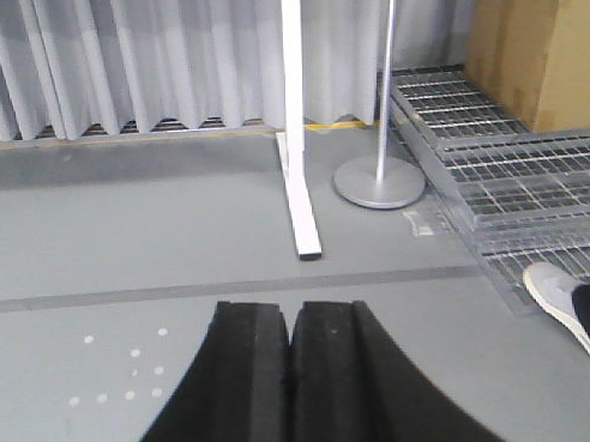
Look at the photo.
Operator: Please report the distance between the lens and the spot at pixel (35,306).
Robot: 1.43 m
Operator: What's the distance to the spot at pixel (546,417) from the camera position?
Robot: 1.16 m
Operator: Give the depth of the floor at pixel (90,267) relative to the camera.
Robot: 1.54 m
Operator: Order the spot at pixel (551,330) and the spot at pixel (498,159) by distance to the camera: which is closest?
Robot: The spot at pixel (551,330)
Operator: Check if the spot at pixel (432,295) is closer to camera than the spot at pixel (440,159). Yes or no?
Robot: Yes
Operator: What is the distance between the camera and the spot at pixel (311,268)?
Robot: 1.52 m
